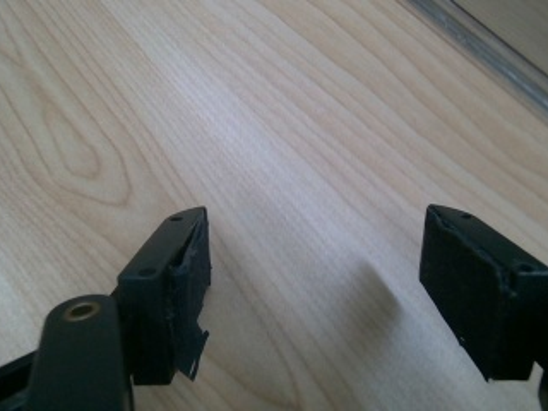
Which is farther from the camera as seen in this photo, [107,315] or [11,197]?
[11,197]

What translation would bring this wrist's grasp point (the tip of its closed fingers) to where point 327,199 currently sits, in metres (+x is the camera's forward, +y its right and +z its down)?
(0.013, 0.006, -0.011)

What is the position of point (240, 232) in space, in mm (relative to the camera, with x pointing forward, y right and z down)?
(116, -10, 8)

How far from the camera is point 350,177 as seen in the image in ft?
0.427

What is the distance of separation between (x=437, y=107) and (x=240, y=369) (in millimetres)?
124

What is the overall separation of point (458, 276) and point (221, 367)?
6.4 centimetres

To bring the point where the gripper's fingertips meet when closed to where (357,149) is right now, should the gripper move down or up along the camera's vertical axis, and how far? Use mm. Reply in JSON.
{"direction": "up", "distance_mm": 29}

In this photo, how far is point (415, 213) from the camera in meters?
0.128

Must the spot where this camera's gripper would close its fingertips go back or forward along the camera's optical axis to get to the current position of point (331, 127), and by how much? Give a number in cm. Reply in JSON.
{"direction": "forward", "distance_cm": 2.6}

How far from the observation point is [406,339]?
0.109m

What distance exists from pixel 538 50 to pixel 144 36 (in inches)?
7.11

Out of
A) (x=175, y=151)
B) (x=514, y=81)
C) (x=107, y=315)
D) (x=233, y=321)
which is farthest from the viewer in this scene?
(x=514, y=81)

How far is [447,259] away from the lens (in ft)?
0.274

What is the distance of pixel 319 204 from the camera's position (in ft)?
0.407

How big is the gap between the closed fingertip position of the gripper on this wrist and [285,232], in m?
0.011

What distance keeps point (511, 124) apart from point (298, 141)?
0.305ft

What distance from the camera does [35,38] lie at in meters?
0.137

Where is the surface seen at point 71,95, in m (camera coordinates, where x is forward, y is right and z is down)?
(0.129, -0.070, -0.038)

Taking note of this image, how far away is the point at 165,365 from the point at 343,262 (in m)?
0.066

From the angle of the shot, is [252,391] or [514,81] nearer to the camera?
[252,391]

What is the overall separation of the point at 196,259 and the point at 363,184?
72mm

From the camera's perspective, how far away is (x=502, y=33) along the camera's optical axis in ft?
0.579

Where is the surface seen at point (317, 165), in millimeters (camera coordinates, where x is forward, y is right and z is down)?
(130, 15, -14)

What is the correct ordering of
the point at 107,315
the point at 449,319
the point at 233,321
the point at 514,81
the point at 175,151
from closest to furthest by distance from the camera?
the point at 107,315, the point at 449,319, the point at 233,321, the point at 175,151, the point at 514,81

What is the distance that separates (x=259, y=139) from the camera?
0.432 ft

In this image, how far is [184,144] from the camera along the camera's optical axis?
127 mm

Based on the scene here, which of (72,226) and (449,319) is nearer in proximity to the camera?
(449,319)
